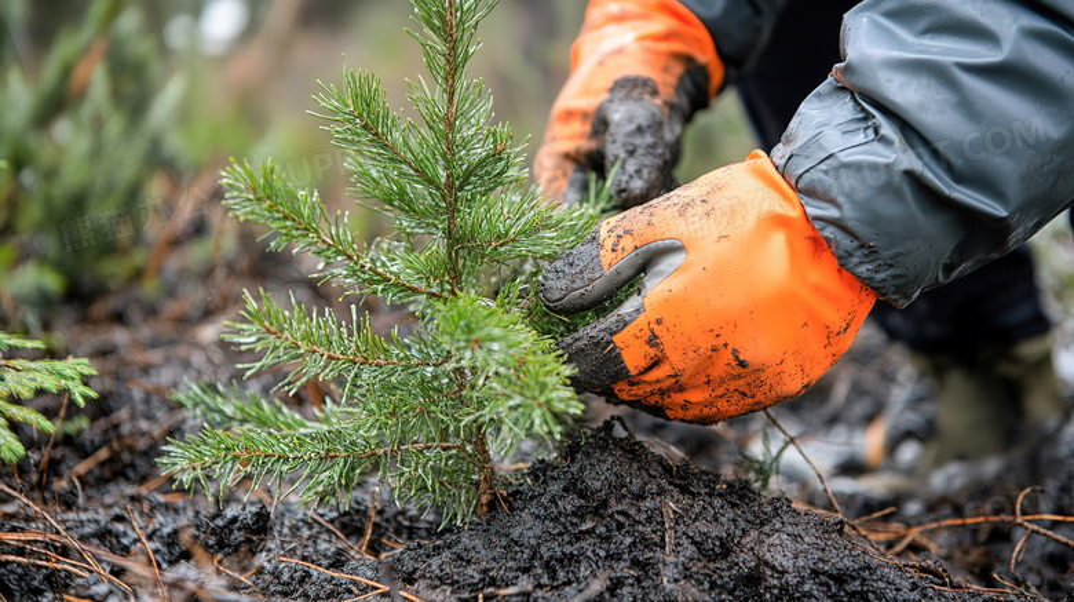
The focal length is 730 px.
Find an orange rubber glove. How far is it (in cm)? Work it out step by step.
Pixel: (709, 299)
Edges: (550, 307), (869, 288)
Apparent size = √((869 − 550)² + (307 − 288)²) = 320 px
True size ≈ 16.3 cm
Depth = focal length × true size ÷ apparent size = 730 × 16.3 ÷ 320 = 37.2 cm
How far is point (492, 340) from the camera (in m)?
0.293
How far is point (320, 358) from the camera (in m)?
0.344
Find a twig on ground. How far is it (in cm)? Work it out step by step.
Pixel: (819, 477)
Edges: (766, 408), (877, 550)
Apparent size = √((877 − 766)² + (550 − 408)²) = 180 px
True size ≈ 10.5 cm
Depth = focal length × true size ÷ apparent size = 730 × 10.5 ÷ 180 = 42.6 cm
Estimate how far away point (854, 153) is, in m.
0.359
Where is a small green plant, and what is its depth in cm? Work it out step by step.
Pixel: (763, 463)
Edges: (753, 485), (785, 440)
Apparent size = √((785 − 753)² + (485 − 440)²) = 55 px
True size ≈ 3.4 cm
Depth = focal length × true size ÷ apparent size = 730 × 3.4 ÷ 55 = 45.1 cm
